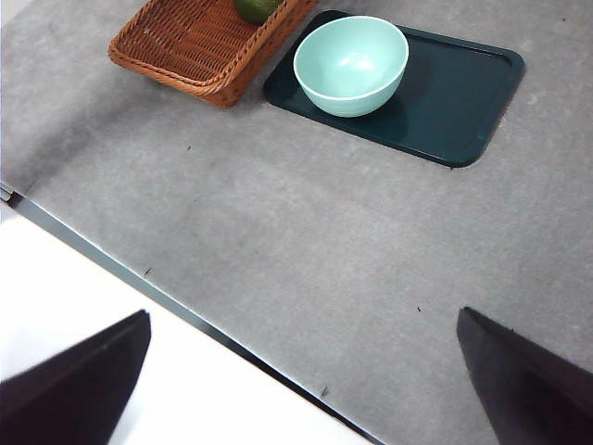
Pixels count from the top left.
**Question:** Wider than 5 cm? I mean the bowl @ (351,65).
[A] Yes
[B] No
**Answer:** [A]

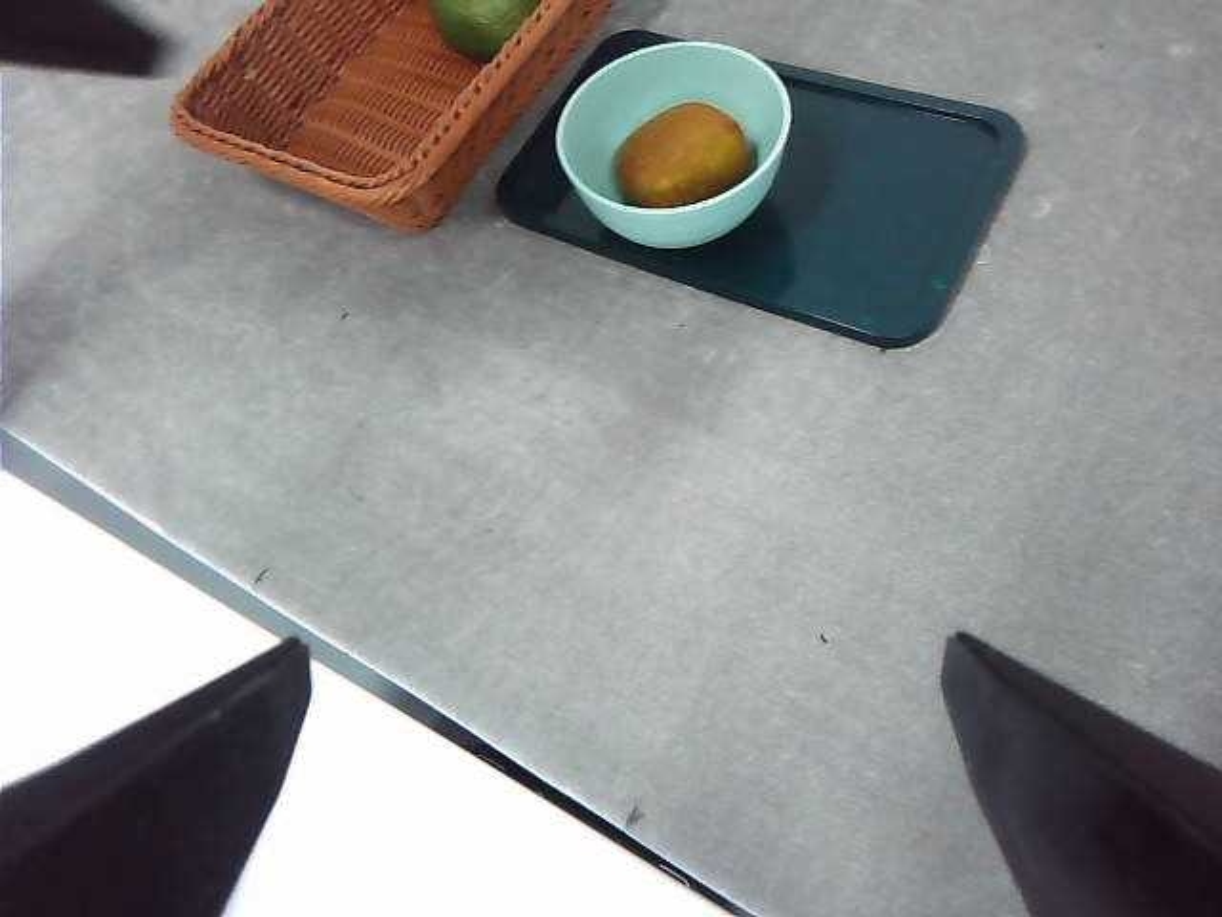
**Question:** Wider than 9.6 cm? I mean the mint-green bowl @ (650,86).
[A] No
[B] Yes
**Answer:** [B]

